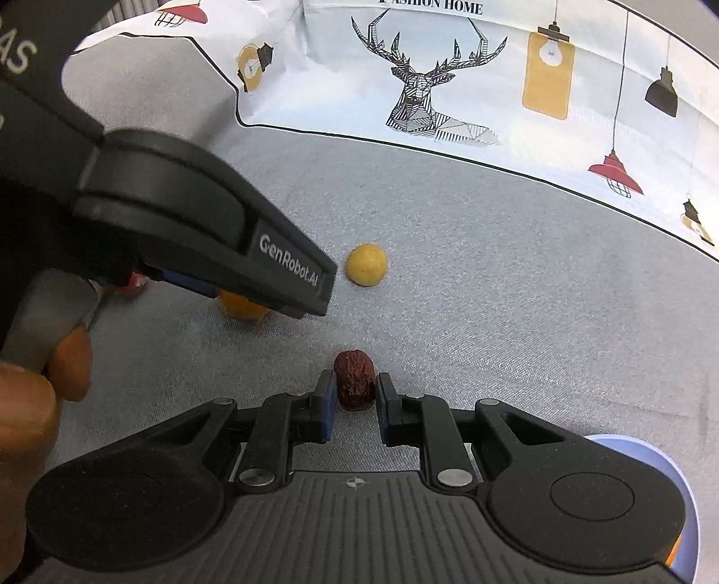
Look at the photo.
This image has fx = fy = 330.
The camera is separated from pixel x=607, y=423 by 15.4 centimetres.
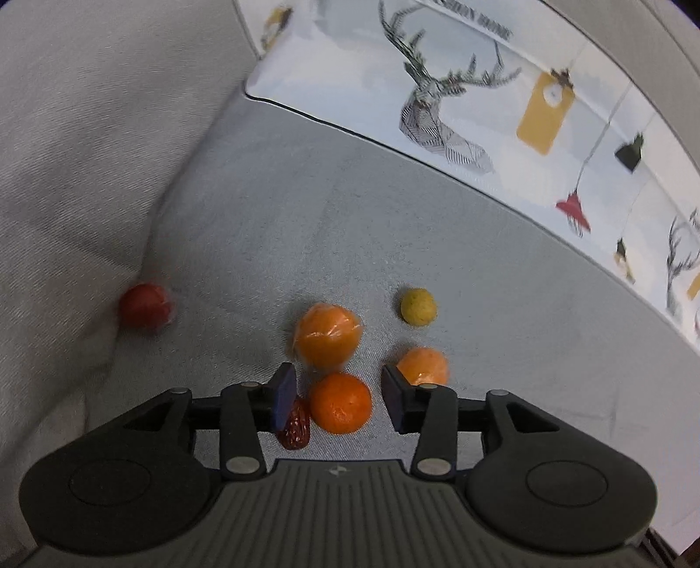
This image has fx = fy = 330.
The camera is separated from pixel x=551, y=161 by 36.0 centimetres.
